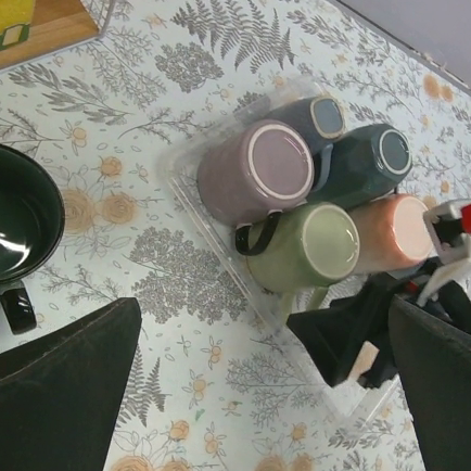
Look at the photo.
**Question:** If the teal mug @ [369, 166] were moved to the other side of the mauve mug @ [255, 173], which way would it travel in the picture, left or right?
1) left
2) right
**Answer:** 1

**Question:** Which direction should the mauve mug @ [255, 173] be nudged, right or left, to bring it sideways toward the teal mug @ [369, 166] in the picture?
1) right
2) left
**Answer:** 1

